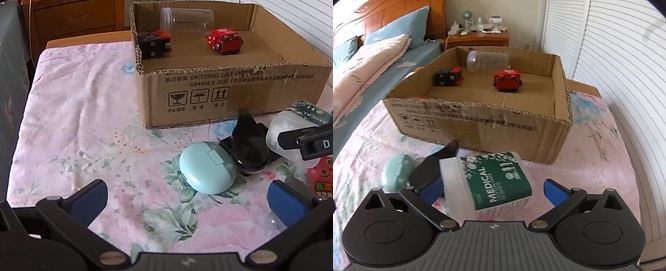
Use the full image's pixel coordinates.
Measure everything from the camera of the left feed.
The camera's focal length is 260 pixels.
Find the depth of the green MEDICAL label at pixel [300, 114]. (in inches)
9.8 in
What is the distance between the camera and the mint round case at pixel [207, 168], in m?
0.239 m
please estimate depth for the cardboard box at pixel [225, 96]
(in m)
0.282 m
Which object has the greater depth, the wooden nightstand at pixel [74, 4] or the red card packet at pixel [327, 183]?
the wooden nightstand
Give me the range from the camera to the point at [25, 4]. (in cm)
86.3 cm
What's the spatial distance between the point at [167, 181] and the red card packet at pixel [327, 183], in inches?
6.8 in
